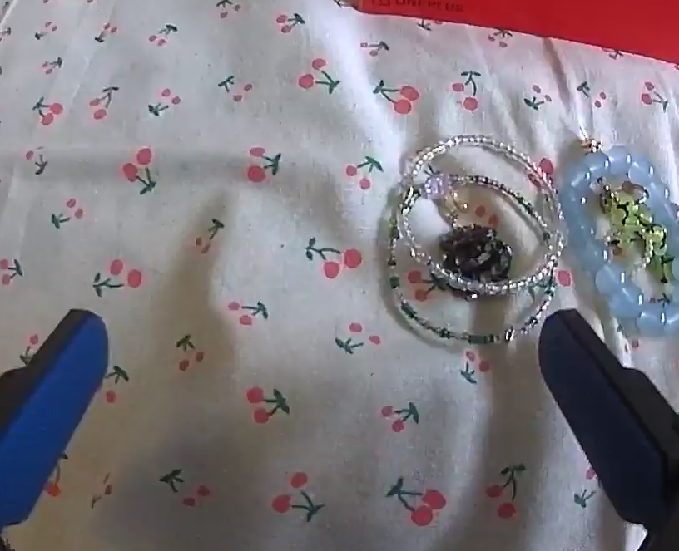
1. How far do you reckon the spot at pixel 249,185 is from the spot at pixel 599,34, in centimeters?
17.1 cm.
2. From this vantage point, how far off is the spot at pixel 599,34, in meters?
0.194 m.
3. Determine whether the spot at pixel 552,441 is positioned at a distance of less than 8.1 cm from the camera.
No.
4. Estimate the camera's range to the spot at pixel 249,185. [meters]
0.175 m.
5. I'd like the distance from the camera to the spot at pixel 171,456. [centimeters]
14.3 cm.
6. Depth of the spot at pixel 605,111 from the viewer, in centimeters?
18.9 cm.
